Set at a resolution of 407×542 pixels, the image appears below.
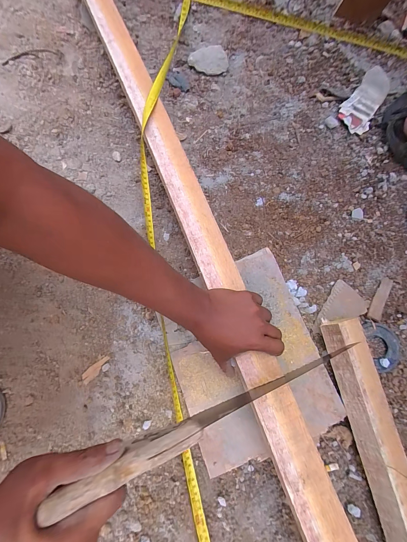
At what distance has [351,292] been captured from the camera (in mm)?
474

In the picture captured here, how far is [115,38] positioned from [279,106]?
389 mm

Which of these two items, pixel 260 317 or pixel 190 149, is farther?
pixel 190 149

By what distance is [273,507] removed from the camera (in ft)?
1.298

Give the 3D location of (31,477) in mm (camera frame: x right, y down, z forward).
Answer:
(-135, 163, 199)

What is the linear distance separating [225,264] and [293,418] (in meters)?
0.231

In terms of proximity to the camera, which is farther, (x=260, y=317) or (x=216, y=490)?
(x=216, y=490)

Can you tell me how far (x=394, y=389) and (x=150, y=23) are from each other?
1.004 m

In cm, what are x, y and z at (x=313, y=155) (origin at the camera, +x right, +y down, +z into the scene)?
(24.3, -25.4, 55.7)

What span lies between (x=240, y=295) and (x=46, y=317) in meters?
0.368

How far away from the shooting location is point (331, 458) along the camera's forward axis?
0.418 meters

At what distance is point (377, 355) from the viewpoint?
1.488ft

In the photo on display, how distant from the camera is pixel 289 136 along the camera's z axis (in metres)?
0.575

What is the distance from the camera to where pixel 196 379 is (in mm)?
428

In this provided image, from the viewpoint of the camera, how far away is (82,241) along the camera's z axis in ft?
0.680

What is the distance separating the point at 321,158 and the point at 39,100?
68.9 centimetres

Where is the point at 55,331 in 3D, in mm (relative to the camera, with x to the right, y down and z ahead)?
(-273, 111, 467)

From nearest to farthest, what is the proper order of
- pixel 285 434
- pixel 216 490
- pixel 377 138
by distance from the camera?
1. pixel 285 434
2. pixel 216 490
3. pixel 377 138

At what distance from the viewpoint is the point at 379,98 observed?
574 mm

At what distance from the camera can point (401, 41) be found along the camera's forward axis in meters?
0.598

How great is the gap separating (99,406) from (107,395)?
2.1 centimetres

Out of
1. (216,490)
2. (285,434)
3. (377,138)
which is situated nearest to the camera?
(285,434)

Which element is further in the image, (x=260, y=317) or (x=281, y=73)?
(x=281, y=73)
